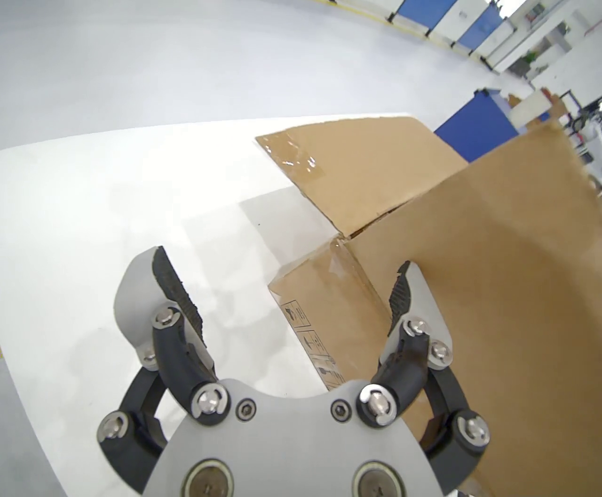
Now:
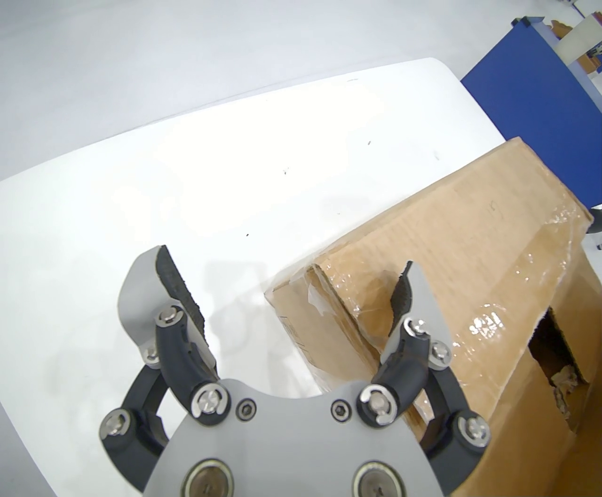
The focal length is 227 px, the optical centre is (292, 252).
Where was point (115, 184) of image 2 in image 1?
[146, 168]
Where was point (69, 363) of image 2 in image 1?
[81, 318]
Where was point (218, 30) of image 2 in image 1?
[224, 64]
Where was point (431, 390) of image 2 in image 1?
on the gripper
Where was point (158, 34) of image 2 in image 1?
[167, 56]
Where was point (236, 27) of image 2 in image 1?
[240, 64]
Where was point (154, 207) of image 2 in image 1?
[179, 192]
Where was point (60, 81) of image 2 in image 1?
[64, 80]
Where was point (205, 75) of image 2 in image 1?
[207, 100]
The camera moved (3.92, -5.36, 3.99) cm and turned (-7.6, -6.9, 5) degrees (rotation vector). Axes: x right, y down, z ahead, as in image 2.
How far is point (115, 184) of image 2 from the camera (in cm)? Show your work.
Same point in image 1: (146, 168)
Lens distortion: too large to triangulate
Depth ~ 25.4 cm
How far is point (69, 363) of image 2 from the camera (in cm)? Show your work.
Same point in image 1: (81, 318)
Lens distortion: too large to triangulate
Depth ~ 19.9 cm
